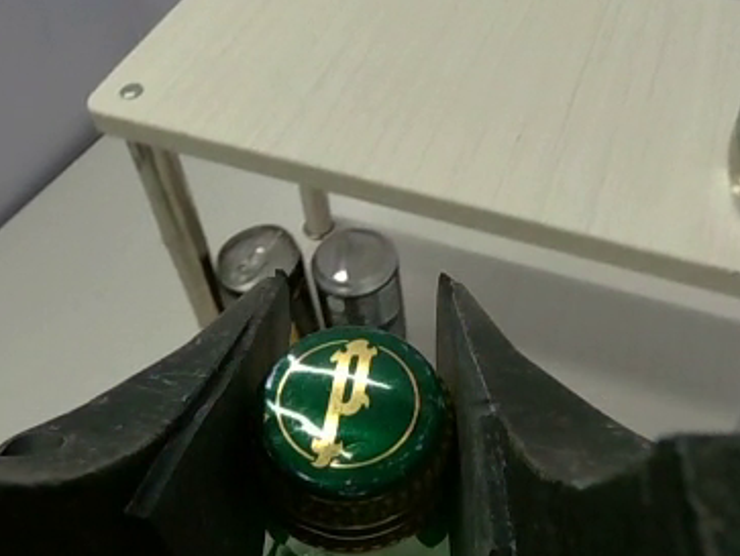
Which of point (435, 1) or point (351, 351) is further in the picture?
point (435, 1)

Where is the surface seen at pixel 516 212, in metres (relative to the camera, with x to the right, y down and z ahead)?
(0.063, -0.028, 0.343)

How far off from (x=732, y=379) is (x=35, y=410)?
57.0cm

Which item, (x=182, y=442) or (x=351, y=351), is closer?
(x=182, y=442)

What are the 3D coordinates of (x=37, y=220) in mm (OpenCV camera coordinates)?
(-347, -60, 841)

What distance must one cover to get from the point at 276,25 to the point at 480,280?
309mm

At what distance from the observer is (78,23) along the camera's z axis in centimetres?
83.8

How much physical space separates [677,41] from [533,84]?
0.278ft

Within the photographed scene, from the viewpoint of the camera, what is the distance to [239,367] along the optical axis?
102 millimetres

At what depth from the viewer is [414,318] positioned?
65.3 centimetres

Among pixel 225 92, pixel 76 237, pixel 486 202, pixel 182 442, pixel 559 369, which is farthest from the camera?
pixel 76 237

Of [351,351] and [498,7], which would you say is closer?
[351,351]

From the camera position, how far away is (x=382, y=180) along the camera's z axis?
1.184 ft

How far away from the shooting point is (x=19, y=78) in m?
0.799

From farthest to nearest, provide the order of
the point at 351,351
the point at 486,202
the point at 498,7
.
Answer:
1. the point at 498,7
2. the point at 486,202
3. the point at 351,351

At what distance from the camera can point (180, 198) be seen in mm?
467

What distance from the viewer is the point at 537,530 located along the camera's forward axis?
0.032 m

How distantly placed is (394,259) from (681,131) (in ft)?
0.650

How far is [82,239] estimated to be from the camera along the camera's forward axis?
0.822 meters

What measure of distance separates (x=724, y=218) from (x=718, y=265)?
0.026 m

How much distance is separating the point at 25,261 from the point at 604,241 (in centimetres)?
65.0

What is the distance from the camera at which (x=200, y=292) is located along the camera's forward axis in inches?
21.02

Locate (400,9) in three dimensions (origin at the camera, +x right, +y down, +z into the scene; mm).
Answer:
(17, -152, 440)
